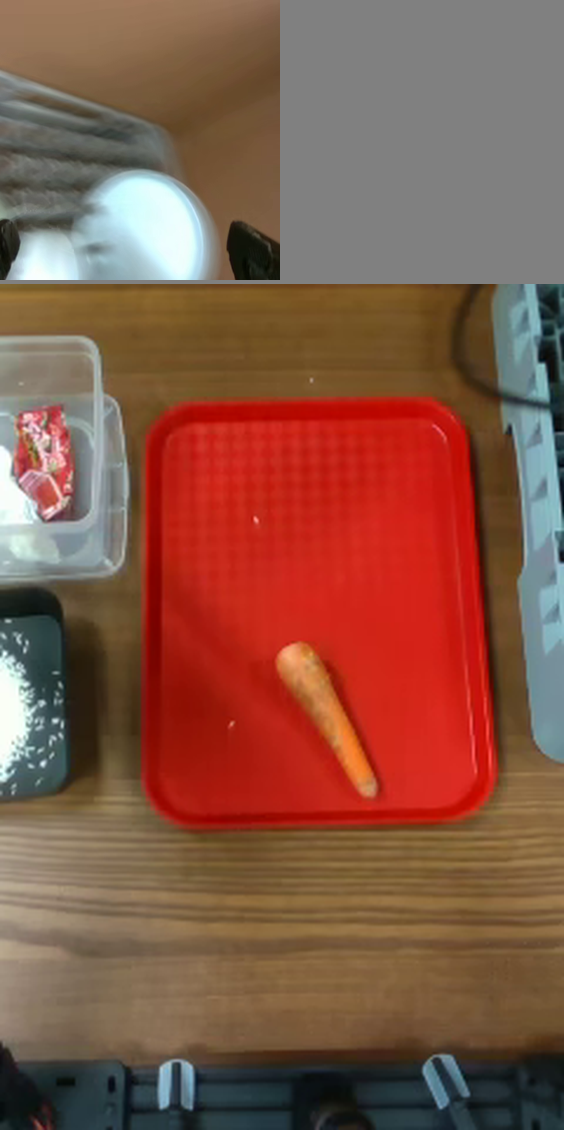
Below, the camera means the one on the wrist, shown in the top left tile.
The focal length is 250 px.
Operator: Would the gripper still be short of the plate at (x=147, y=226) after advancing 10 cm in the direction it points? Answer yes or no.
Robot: yes
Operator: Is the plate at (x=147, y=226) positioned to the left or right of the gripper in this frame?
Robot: Right, no doubt.
